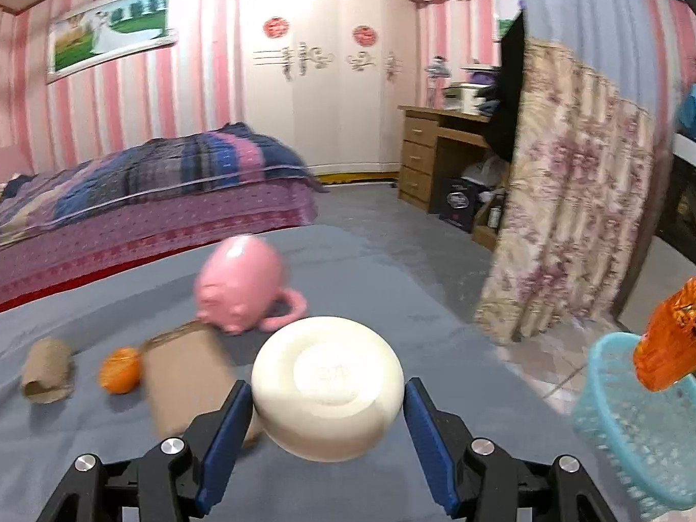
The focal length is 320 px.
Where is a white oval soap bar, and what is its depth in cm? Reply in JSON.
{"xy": [327, 382], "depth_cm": 10.9}
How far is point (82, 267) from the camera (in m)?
0.913
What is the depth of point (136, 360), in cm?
22.3
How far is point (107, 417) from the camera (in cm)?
19.9
